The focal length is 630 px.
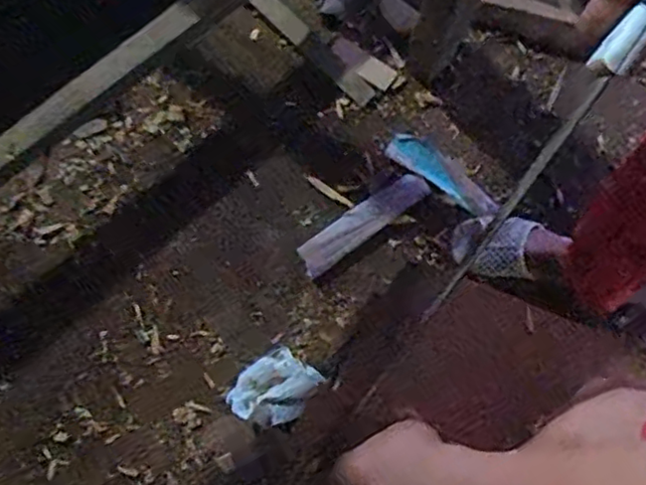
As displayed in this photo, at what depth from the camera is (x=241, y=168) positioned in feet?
3.357

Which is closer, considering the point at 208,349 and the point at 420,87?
the point at 208,349

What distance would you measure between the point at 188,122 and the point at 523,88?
1.843 feet

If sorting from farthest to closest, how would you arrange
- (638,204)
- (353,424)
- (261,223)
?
(261,223) > (353,424) > (638,204)

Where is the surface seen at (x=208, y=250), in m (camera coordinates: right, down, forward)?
(-0.179, 0.013, 0.986)

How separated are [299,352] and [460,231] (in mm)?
308

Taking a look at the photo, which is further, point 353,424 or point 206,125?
point 206,125

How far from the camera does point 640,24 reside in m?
0.356

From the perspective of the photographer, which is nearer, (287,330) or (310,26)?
(287,330)

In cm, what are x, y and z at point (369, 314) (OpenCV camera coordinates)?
(6.9, 10.8, 94.5)

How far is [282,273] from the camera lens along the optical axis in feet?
3.159

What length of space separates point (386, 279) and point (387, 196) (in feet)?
0.444

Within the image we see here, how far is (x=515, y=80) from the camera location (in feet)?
3.531

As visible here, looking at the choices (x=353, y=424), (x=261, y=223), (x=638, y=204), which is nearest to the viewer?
(x=638, y=204)

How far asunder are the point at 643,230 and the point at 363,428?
0.456m

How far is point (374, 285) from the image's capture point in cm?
95.3

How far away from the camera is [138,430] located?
2.969 feet

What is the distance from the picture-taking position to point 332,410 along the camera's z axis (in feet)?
2.977

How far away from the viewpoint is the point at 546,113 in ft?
3.417

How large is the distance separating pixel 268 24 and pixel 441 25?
0.309 metres

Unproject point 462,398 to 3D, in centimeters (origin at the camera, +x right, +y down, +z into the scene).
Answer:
(19.6, 21.9, 88.9)

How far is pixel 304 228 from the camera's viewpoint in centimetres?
98.6

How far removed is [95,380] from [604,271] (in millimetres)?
721
